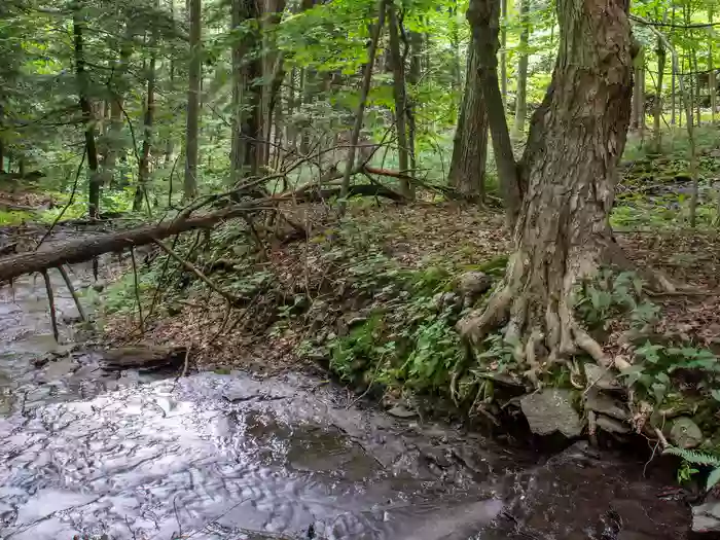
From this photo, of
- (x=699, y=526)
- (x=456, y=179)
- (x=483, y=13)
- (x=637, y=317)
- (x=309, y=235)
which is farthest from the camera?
(x=456, y=179)

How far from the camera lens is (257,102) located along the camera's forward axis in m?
12.9

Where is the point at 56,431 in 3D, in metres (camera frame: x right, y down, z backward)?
(-2.82, 1.50, -6.75)

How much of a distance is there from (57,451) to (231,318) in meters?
3.59

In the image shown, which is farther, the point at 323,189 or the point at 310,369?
the point at 323,189

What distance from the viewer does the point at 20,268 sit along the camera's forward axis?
6796mm

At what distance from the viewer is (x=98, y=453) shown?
631cm

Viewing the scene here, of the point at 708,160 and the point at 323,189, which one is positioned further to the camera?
the point at 708,160

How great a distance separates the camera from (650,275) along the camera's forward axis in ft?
21.9

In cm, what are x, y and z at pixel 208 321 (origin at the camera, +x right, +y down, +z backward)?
(-209, 71, -997)

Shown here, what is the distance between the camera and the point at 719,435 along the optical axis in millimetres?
5032

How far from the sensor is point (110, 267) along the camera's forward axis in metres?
14.3

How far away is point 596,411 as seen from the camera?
5.60m

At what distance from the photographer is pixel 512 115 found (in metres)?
28.8

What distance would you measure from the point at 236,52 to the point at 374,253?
6.65 meters

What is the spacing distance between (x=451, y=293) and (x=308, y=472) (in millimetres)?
2597

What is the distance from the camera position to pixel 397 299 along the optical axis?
27.0ft

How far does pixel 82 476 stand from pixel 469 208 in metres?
7.20

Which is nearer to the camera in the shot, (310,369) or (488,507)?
(488,507)

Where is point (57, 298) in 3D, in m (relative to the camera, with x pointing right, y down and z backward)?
(-5.33, 0.51, -12.81)

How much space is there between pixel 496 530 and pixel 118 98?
7.52m

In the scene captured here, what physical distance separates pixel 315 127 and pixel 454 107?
9.46 feet

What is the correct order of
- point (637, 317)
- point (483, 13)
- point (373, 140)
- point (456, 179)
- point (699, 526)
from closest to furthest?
1. point (699, 526)
2. point (637, 317)
3. point (483, 13)
4. point (456, 179)
5. point (373, 140)
